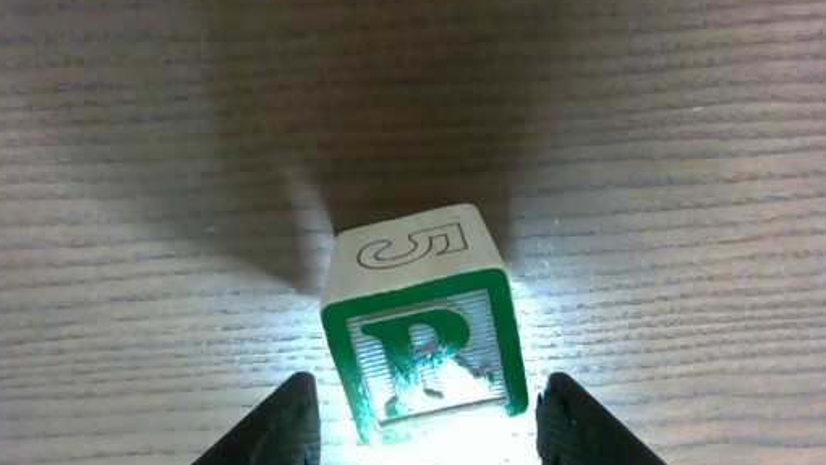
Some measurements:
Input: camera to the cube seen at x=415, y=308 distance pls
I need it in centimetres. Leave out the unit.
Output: 8.2
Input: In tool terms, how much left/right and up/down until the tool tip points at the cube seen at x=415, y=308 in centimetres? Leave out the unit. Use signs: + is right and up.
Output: -0.1, 2.3
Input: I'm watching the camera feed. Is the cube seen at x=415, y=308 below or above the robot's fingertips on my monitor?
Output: above
